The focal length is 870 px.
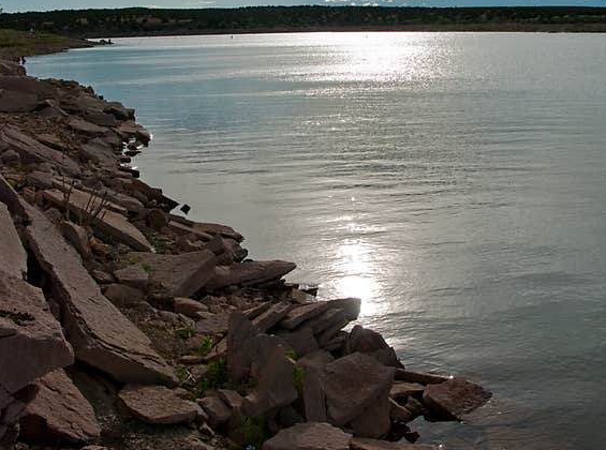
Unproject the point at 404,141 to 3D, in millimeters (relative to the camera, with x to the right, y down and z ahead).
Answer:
(3155, -2574, 26652)

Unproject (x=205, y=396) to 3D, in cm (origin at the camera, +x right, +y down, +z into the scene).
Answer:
(-85, 150, 764)

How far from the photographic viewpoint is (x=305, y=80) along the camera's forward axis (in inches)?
2194

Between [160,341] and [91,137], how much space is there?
16.1 m

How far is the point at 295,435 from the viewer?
6993mm

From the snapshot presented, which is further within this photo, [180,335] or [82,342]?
[180,335]

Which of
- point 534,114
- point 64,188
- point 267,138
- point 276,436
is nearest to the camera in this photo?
point 276,436

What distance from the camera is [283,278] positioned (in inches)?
496

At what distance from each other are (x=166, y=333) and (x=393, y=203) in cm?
934

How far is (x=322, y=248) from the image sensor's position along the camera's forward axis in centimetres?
1412

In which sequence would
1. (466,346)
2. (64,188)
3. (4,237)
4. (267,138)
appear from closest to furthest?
(4,237) < (466,346) < (64,188) < (267,138)

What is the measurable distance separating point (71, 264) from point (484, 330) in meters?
4.99

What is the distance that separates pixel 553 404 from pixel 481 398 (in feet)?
2.39

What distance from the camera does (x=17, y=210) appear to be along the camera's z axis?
31.8 ft

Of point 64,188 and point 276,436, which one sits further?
point 64,188

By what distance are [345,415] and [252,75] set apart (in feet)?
178

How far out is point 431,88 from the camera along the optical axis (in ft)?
160

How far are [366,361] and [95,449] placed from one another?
2798 mm

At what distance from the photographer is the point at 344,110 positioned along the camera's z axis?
122 feet

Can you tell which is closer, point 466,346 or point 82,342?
point 82,342

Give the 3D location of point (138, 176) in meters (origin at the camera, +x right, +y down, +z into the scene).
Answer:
(-4.05, -1.21, 21.43)

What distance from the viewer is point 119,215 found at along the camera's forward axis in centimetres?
1294

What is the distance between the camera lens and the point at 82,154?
20009mm
